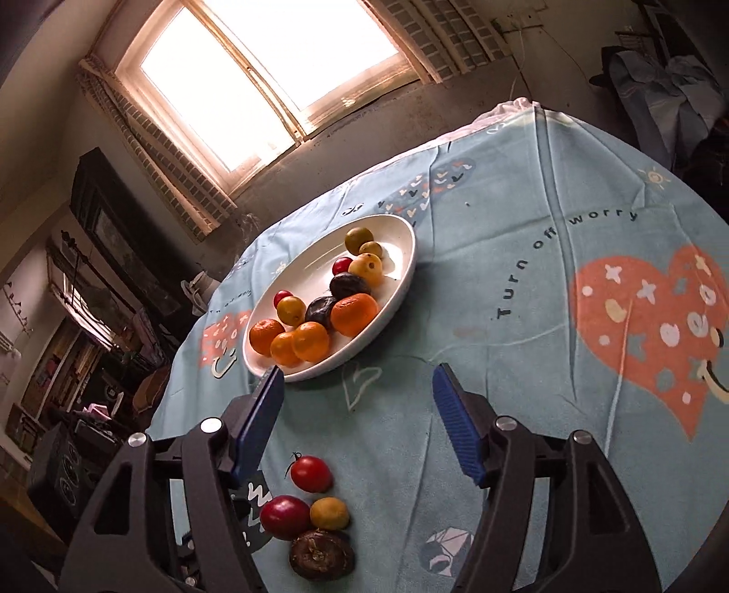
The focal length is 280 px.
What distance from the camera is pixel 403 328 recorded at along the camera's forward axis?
250mm

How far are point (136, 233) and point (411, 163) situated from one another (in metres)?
1.616

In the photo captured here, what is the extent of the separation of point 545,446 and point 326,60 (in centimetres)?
121.2

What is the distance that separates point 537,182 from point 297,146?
1.010 m

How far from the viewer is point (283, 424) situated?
0.253 meters

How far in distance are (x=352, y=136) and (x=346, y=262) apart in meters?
0.876

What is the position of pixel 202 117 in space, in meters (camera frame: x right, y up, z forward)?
(-0.798, 0.901, 1.019)

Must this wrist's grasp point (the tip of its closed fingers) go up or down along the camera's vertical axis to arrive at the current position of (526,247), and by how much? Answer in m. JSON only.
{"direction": "up", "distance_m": 0.080}

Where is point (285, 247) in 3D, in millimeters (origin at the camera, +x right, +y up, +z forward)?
(-169, 113, 602)

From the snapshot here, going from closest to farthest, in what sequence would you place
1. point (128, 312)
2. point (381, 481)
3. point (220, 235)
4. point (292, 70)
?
1. point (381, 481)
2. point (292, 70)
3. point (220, 235)
4. point (128, 312)

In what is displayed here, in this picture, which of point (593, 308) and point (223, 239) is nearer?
point (593, 308)

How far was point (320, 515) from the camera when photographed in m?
0.146

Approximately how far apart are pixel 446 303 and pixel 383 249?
0.463 ft

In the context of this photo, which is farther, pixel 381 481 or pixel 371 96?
pixel 371 96

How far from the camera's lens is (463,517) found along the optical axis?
11.6 centimetres

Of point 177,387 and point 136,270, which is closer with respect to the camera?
point 177,387

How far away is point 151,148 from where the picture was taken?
2.949 ft

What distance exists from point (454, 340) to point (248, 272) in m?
0.563

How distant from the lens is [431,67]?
0.599 meters

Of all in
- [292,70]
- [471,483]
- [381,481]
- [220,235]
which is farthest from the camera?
[220,235]

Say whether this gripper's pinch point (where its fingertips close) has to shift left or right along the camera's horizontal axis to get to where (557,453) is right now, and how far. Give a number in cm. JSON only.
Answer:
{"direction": "right", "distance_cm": 6.0}

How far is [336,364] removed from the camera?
23.5 cm

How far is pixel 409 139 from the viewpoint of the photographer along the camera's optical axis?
96.2 cm

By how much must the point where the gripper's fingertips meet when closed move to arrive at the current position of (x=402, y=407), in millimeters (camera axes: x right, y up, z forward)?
(29, -45, 68)

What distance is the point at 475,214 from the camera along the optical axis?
0.281m

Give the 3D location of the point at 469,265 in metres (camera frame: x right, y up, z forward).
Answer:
(0.101, 0.030, 0.246)

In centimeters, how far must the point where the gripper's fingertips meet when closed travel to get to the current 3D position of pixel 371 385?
10.6
